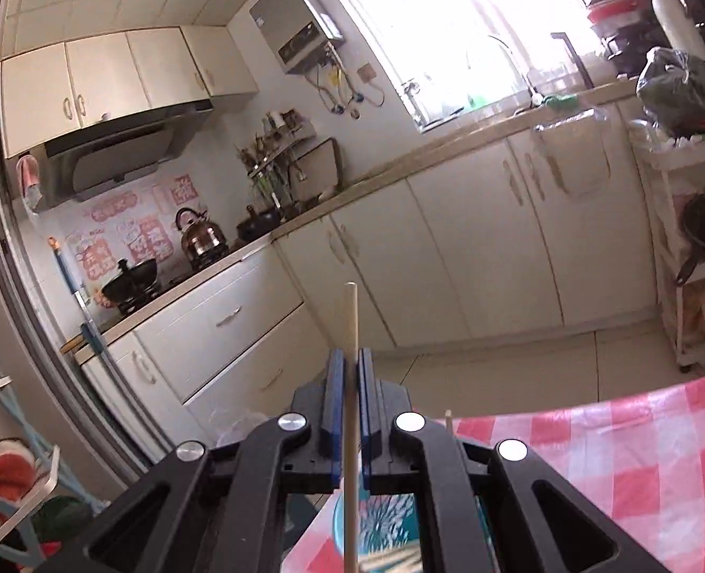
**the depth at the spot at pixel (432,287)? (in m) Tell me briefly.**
Along the camera's viewing axis, the spot at pixel (432,287) is 1.20 m out.

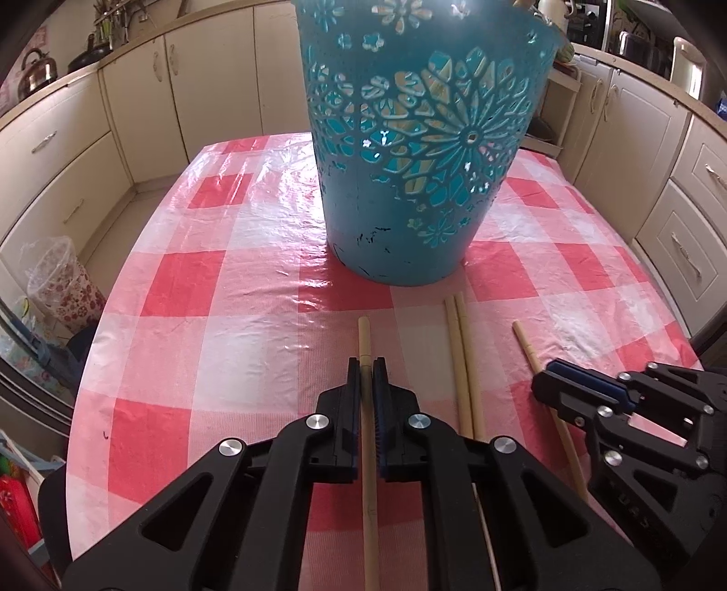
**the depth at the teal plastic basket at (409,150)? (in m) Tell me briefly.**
Along the camera's viewing axis, the teal plastic basket at (409,150) is 0.10 m out.

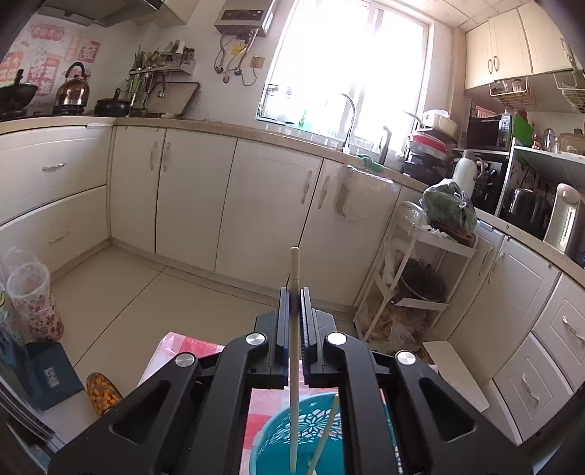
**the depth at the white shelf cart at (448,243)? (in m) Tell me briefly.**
Along the camera's viewing axis, the white shelf cart at (448,243) is 0.71 m out.

